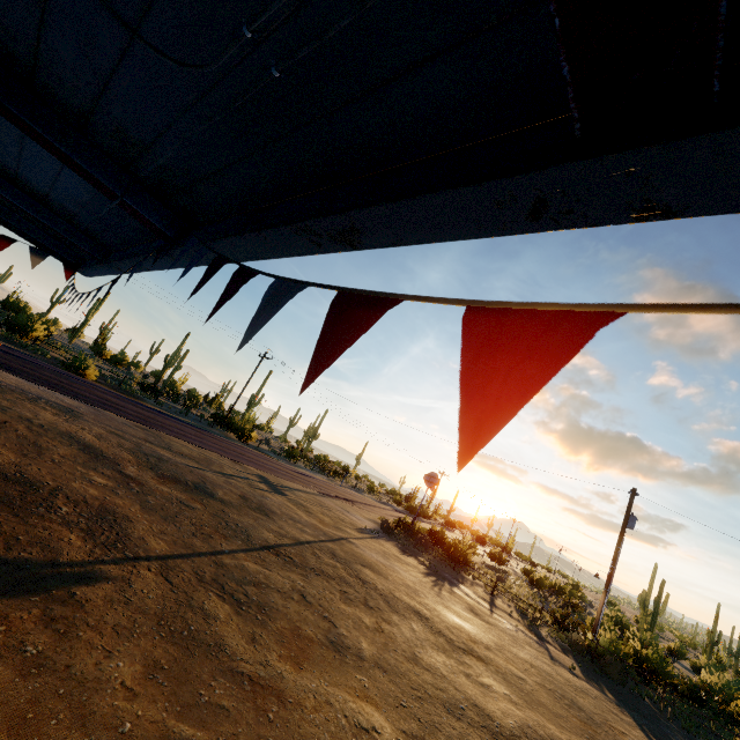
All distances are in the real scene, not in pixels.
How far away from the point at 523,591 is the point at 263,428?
50979mm

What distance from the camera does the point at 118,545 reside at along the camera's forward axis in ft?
21.2

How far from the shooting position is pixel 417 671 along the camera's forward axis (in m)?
7.45

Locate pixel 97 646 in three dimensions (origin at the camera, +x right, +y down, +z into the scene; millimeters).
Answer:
(-3076, 3128, 4180)

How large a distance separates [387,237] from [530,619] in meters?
22.6

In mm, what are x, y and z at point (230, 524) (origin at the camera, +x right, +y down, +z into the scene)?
(-3874, 4292, 10289)

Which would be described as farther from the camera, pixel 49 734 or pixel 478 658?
pixel 478 658

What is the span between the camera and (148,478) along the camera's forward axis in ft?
34.6

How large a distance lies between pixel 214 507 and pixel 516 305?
12.2 meters

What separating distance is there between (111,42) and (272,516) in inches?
523

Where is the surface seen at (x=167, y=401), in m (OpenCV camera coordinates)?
(-18.51, 2.90, 33.75)

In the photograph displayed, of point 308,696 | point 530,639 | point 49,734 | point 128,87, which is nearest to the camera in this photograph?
point 128,87

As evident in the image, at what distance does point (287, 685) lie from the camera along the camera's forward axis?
16.8 feet

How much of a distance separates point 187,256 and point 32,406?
457 inches

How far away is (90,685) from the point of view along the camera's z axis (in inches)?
146

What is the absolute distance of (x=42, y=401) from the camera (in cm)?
1195

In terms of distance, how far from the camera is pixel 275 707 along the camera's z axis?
183 inches

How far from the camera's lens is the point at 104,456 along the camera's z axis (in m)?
10.3

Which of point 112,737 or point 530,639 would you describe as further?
point 530,639

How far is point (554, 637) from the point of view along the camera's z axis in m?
17.8

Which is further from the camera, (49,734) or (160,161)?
(49,734)

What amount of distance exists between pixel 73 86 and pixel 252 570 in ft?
27.9

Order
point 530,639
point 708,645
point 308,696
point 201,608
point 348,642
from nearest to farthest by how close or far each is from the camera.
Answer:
point 308,696
point 201,608
point 348,642
point 530,639
point 708,645
